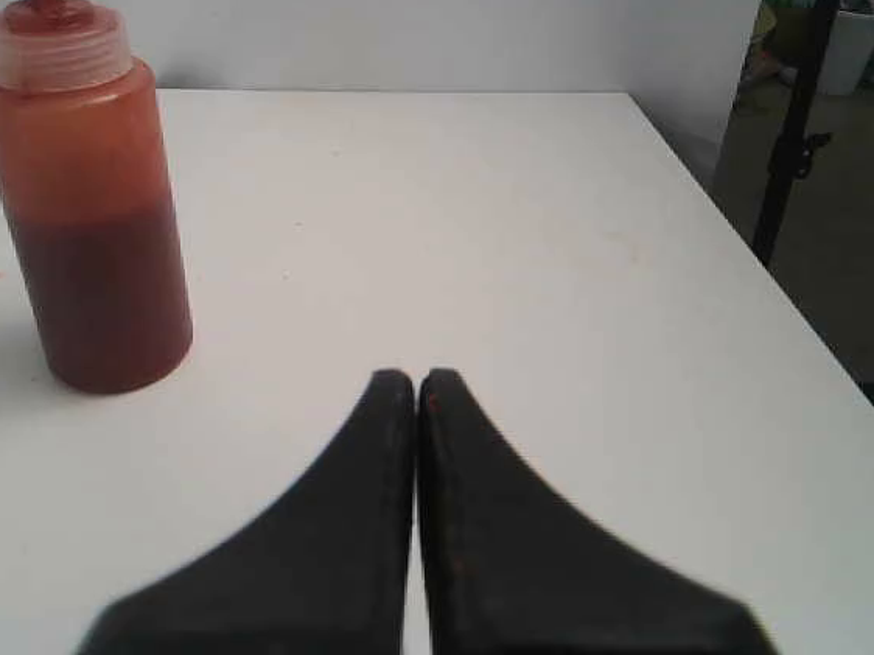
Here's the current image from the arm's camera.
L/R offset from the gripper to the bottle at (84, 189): left: 123 millimetres
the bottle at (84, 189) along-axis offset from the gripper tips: 189 millimetres
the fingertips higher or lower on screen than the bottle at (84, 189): lower
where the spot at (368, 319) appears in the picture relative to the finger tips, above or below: above
